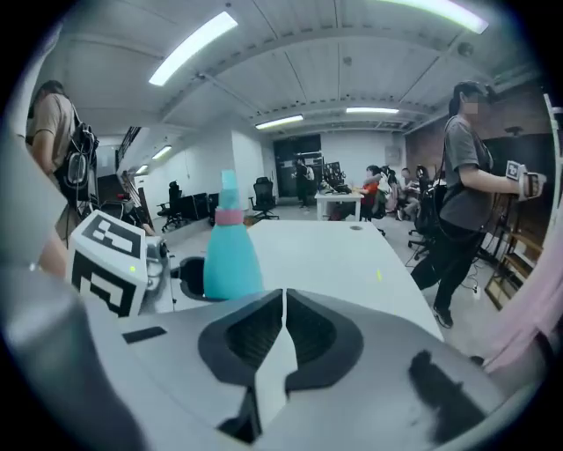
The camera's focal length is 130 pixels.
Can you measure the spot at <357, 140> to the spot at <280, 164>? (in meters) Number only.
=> 3.1
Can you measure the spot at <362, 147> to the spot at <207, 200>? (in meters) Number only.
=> 5.5
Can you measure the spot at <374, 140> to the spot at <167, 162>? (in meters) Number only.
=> 7.3
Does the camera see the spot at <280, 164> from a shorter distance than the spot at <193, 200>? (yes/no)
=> No.
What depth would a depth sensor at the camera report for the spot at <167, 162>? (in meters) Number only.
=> 3.5
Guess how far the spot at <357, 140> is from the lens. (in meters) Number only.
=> 3.9
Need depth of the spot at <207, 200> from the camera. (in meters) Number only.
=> 3.5
